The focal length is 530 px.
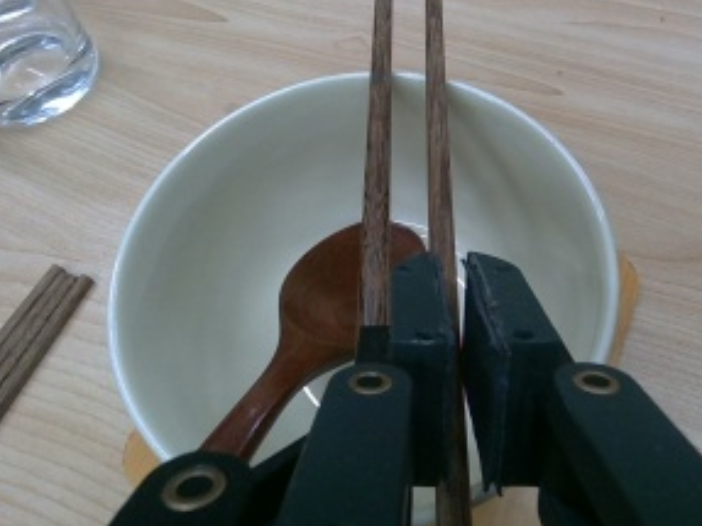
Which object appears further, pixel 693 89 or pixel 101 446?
pixel 693 89

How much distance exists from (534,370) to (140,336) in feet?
0.32

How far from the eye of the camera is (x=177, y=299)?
0.15 m

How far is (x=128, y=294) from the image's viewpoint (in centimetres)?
13.4

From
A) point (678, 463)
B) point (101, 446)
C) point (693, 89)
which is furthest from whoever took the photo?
point (693, 89)

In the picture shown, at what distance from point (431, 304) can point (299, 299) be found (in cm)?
7.5

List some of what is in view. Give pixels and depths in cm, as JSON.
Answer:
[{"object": "cream bowl", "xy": [218, 216], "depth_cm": 16.1}, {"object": "brown wooden spoon", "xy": [316, 302], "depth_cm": 15.4}]

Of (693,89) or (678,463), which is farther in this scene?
(693,89)

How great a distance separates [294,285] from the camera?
16.1 centimetres

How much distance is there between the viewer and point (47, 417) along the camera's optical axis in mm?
196

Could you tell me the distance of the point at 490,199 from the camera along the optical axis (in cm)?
15.9

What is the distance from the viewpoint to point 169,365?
137mm

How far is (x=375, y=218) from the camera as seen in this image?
0.380ft

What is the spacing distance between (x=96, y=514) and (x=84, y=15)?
0.26m

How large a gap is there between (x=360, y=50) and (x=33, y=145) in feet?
0.53

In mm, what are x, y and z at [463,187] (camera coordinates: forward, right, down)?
(165, 36, -24)

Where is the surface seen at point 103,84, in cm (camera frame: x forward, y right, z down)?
(27.5, -12.1, -8.9)

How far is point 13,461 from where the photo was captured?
0.19 m
